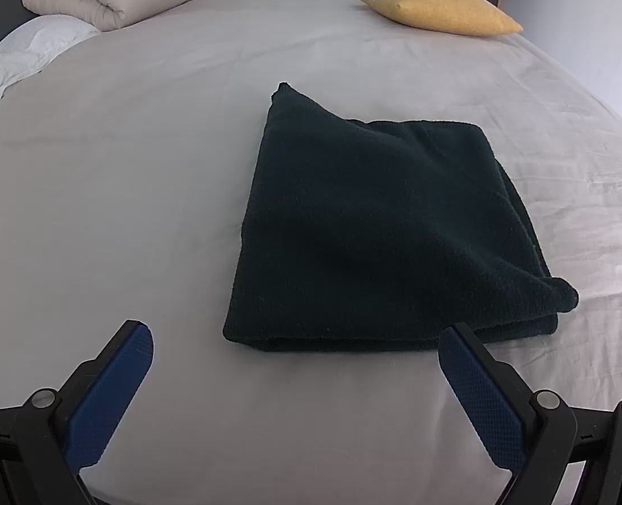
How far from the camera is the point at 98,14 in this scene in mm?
756

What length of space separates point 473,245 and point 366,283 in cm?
8.7

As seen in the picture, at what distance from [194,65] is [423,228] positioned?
49.7 centimetres

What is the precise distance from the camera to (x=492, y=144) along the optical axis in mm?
359

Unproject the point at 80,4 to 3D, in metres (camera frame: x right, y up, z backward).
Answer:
(-0.748, 0.797, -0.733)

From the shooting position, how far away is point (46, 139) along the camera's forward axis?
37.6cm

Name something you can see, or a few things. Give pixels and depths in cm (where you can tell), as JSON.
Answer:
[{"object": "dark green garment", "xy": [385, 222], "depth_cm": 23.5}, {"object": "grey bed sheet", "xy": [136, 210]}]

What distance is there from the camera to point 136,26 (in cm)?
78.7

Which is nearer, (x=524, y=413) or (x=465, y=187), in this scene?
(x=524, y=413)

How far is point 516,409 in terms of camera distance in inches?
2.68

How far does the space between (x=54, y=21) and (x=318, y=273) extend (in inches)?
49.02

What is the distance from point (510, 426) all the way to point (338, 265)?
0.161 meters

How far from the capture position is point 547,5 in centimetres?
162.7

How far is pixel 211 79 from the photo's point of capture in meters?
0.468

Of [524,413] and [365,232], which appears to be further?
[365,232]

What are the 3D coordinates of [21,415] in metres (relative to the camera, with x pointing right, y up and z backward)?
(-0.066, -0.040, -0.054)

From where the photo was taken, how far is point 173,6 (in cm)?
94.3

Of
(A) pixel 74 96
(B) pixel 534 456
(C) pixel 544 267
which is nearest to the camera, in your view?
(B) pixel 534 456
